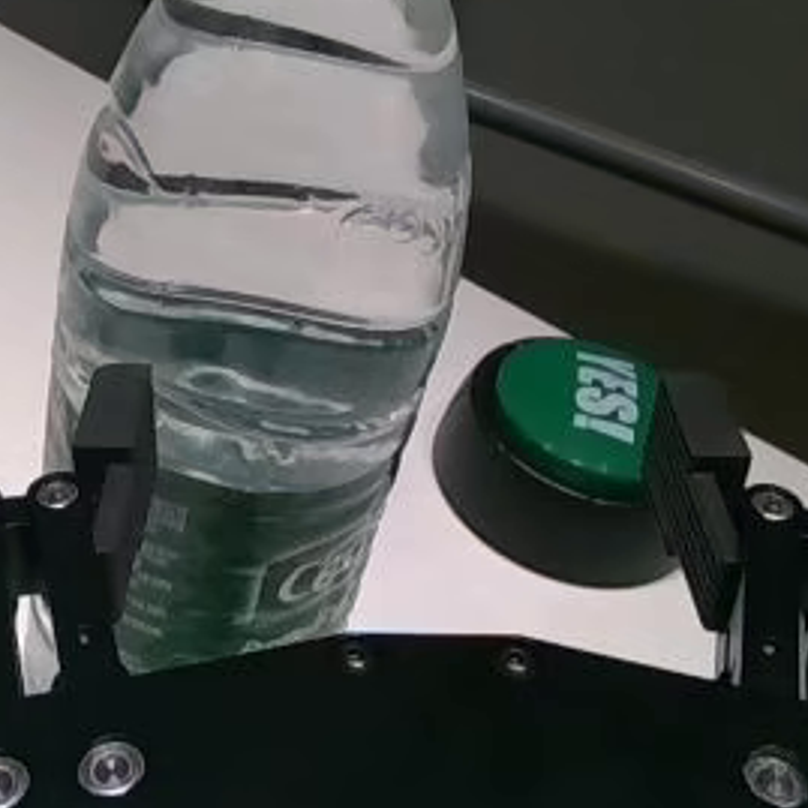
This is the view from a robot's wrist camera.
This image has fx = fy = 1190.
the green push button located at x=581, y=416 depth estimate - 13.6 inches.
